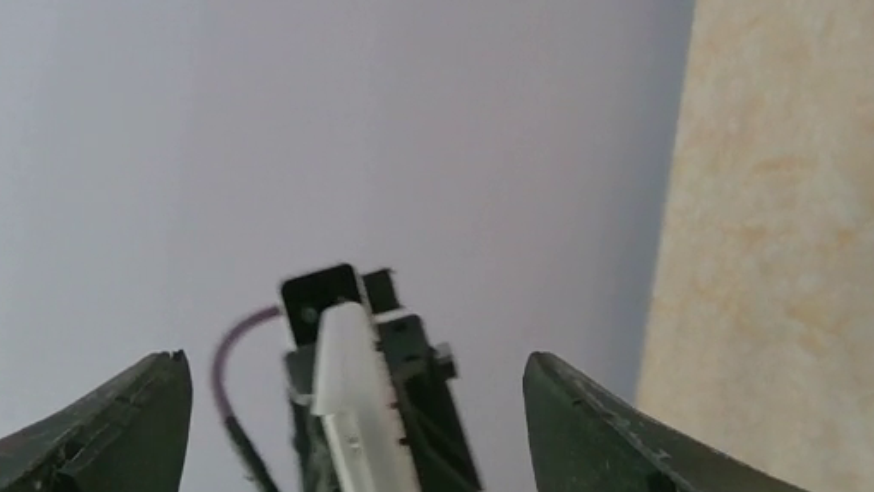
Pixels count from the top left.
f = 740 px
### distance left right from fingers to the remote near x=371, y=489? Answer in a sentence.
Compared with the fingertips, the remote near x=371, y=489 sits off to the side by 0.4 centimetres to the right.

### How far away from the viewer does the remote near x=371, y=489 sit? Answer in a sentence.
The remote near x=371, y=489 lies at roughly 15.8 centimetres from the camera.

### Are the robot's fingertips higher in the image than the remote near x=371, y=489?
Yes.

